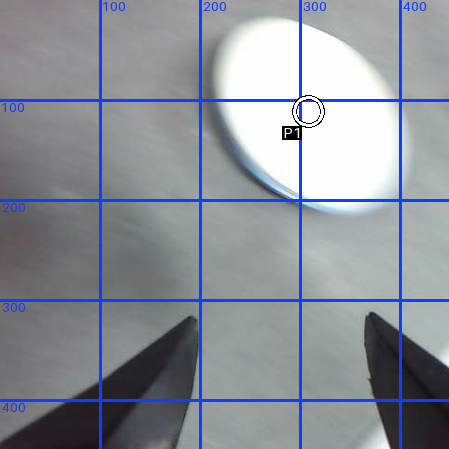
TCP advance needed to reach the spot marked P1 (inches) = 14
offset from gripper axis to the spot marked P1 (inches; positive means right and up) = (1, 1)
